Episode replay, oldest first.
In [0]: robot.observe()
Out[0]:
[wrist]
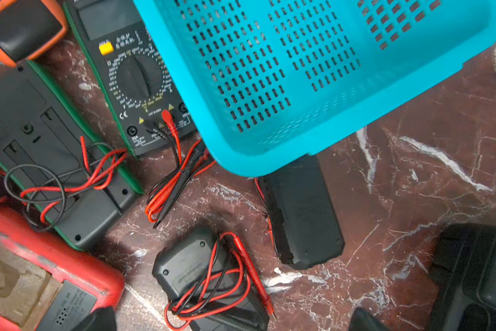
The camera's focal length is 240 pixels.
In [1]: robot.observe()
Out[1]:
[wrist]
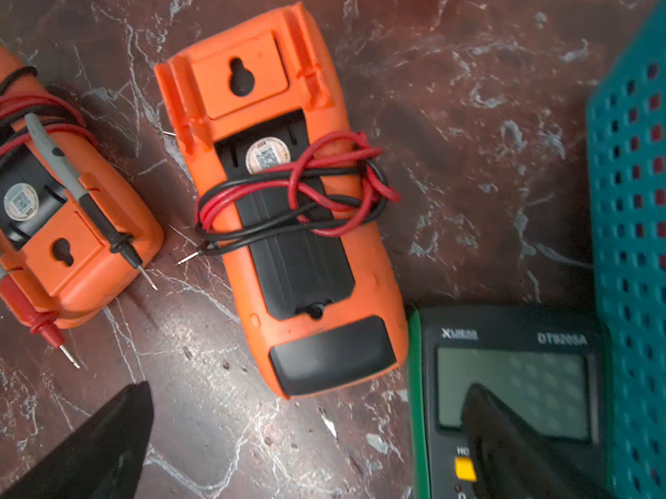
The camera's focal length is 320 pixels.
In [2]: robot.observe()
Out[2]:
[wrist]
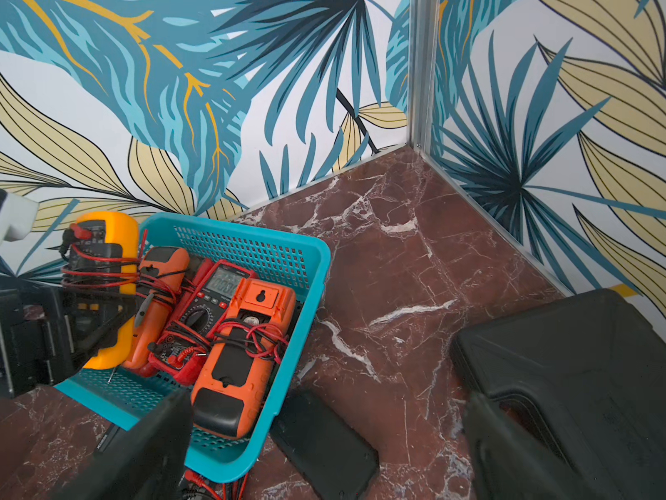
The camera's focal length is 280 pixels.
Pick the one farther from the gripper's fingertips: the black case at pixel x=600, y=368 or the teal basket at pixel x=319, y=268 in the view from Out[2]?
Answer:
black case
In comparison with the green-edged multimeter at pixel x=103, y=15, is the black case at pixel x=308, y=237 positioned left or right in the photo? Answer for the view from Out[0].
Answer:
right
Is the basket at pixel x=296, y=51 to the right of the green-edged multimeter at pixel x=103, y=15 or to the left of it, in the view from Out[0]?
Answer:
right
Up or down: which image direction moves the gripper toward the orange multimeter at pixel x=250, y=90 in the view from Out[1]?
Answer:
up
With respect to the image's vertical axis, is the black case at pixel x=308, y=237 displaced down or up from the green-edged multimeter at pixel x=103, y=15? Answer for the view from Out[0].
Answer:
down
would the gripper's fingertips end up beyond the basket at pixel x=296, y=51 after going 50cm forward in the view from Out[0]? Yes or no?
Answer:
yes
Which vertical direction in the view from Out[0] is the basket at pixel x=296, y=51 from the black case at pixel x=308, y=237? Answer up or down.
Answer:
up
